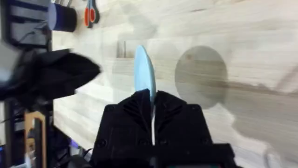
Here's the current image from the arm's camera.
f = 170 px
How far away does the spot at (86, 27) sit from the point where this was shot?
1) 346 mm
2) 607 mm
2)
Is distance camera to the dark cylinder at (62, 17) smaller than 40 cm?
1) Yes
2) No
2)
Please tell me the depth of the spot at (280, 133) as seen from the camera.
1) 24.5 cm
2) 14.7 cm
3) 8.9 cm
1)
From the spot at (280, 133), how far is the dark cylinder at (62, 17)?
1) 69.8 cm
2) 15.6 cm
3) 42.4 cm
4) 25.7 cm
1)
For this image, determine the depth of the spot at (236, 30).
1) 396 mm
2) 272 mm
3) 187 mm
2)
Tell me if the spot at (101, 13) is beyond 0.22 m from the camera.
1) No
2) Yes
2)
